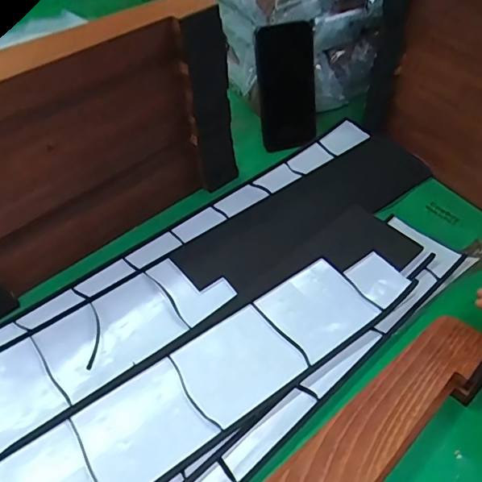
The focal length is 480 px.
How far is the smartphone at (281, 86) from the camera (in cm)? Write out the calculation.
Opposite edges: (282, 23), (290, 148)
True span across the view ≈ 17.4 cm
Span in the image = √((290 - 282)² + (148 - 23)²) = 125 px
Distance = focal length × true span / span in the image = 480 × 17.4 / 125 = 66.8 cm
